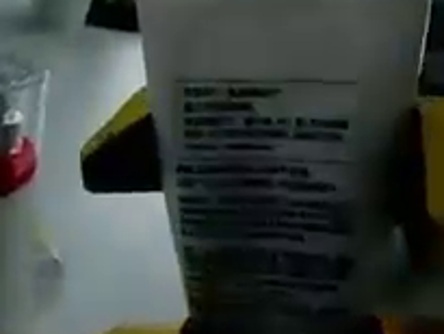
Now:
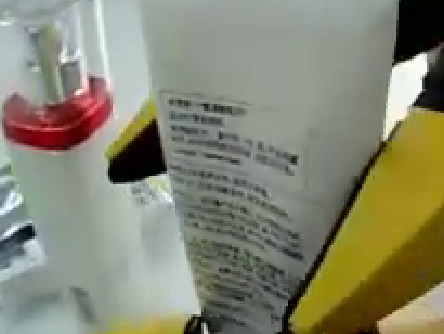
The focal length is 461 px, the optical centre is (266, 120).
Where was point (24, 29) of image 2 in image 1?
out of view
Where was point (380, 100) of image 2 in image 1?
moved
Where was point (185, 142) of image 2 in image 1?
moved
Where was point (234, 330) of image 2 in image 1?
moved
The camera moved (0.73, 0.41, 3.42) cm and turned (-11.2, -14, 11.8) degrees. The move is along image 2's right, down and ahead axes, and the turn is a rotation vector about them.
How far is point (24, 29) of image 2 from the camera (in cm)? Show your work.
Match in image 1: out of view, so can't triangulate
Estimated depth ≈ 13.2 cm
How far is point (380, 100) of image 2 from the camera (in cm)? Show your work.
Match in image 1: it moved, so can't triangulate
Estimated depth ≈ 7.5 cm
